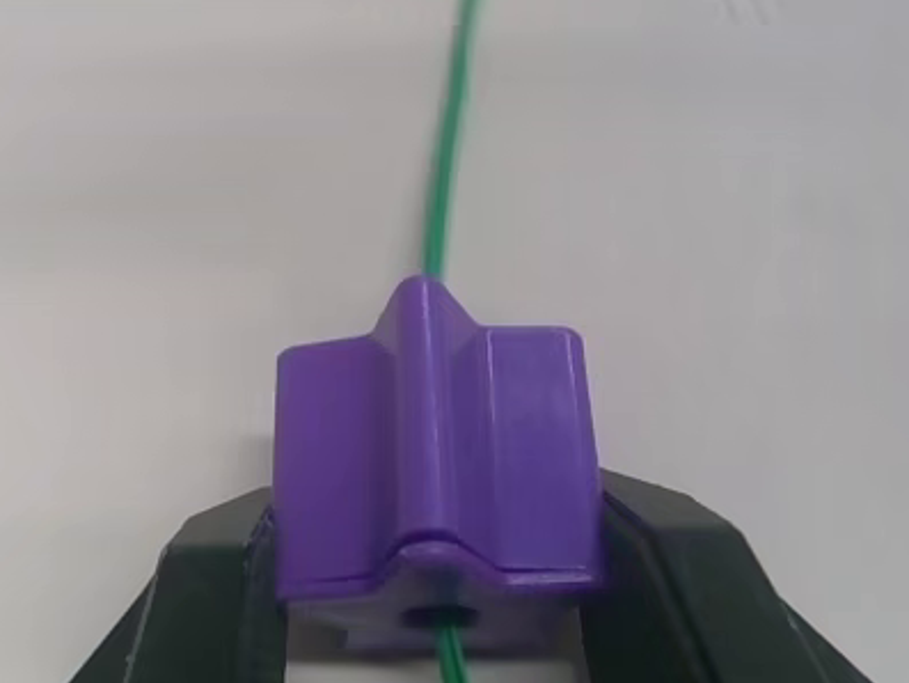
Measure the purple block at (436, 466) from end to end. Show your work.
Real size ≈ 3.2 cm
Endpoints: (432, 278), (439, 603)
Size in pixels = √((439 − 432)² + (603 − 278)²) = 325 px
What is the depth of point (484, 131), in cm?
13.3
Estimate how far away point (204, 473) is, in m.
0.111
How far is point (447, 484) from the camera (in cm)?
8.0
